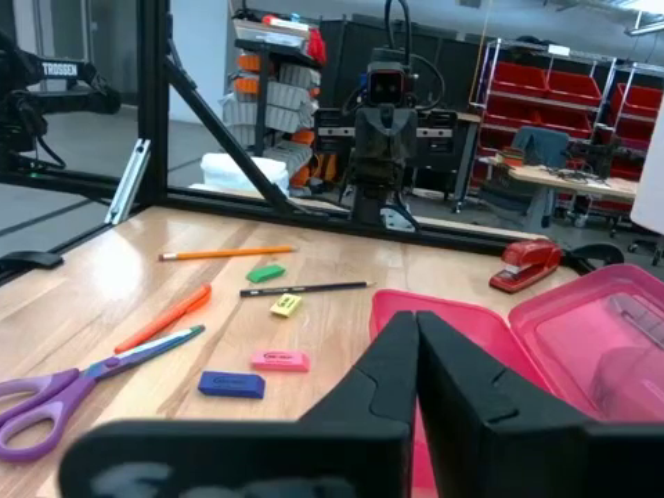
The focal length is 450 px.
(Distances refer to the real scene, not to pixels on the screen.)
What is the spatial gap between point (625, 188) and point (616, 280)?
245.1 cm

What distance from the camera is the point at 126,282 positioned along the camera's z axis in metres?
0.507

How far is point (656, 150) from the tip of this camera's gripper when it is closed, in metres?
0.327

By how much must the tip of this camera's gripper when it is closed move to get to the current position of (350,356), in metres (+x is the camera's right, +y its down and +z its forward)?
(-0.002, 0.082, 0.315)

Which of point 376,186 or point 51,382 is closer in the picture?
point 51,382

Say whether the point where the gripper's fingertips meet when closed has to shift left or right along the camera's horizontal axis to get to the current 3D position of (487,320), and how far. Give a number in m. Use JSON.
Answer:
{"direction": "right", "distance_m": 0.139}

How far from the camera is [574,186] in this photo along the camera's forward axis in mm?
2254

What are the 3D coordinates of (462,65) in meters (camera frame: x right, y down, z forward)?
(1.240, -1.737, 4.157)

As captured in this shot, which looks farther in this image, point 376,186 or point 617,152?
point 617,152

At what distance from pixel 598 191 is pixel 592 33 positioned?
276.8cm

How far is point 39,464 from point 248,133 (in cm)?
267.0

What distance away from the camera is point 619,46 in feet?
13.370

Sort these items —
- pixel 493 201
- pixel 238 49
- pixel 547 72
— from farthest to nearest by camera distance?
pixel 547 72, pixel 493 201, pixel 238 49

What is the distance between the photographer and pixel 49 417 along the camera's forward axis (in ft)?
1.016

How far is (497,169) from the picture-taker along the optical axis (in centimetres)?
285.3

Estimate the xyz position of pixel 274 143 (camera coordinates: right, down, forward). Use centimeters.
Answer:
(-37.2, -69.7, 300.3)

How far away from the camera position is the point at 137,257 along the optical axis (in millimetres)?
573

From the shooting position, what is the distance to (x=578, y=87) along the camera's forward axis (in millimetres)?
4031

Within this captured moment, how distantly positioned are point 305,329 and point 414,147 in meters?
0.276

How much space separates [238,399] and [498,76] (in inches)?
175.06

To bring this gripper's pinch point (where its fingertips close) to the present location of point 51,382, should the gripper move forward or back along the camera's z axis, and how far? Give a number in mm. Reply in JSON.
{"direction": "forward", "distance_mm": 224}

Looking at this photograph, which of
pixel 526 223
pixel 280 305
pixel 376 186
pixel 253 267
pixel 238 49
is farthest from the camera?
pixel 526 223

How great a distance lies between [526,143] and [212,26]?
275.4 centimetres

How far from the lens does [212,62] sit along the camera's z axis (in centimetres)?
394.4

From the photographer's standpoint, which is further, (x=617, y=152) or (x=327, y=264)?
(x=617, y=152)

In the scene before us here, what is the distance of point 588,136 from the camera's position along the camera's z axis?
398.3 centimetres

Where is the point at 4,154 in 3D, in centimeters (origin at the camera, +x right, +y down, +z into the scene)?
(-53.4, -15.5, 77.7)
